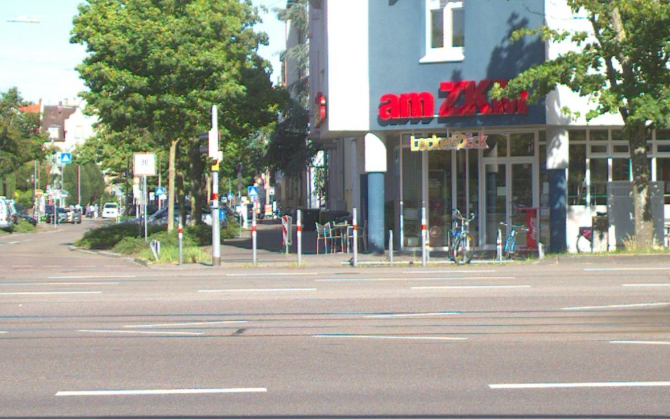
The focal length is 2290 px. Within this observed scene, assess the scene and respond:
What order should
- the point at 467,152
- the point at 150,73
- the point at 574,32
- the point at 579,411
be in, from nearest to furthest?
the point at 579,411 < the point at 574,32 < the point at 467,152 < the point at 150,73

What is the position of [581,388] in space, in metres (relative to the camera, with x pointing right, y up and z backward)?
(1.73, -1.25, -16.05)

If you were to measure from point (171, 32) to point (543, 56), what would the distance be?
17999 millimetres

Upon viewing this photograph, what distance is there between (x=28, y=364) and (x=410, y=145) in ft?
159

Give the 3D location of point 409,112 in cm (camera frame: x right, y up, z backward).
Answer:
(182, 234, -5565)

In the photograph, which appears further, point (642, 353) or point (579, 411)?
point (642, 353)

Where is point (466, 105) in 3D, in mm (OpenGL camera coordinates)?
(3113, 2454, -54293)

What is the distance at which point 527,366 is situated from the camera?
17878 mm

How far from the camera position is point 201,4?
70880 millimetres

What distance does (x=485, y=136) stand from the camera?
178ft

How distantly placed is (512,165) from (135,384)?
4481 centimetres

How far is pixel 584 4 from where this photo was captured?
5382 centimetres

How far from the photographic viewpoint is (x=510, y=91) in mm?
53730

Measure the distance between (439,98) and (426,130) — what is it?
2.90 metres

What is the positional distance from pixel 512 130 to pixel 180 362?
1522 inches

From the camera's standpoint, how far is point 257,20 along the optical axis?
249 feet

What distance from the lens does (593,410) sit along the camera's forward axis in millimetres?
14509

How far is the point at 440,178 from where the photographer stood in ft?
201

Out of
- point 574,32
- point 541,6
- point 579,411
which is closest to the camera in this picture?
point 579,411

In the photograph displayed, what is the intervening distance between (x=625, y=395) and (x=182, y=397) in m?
3.03

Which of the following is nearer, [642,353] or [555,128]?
[642,353]

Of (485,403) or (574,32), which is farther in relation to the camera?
(574,32)

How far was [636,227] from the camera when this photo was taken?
45.9m
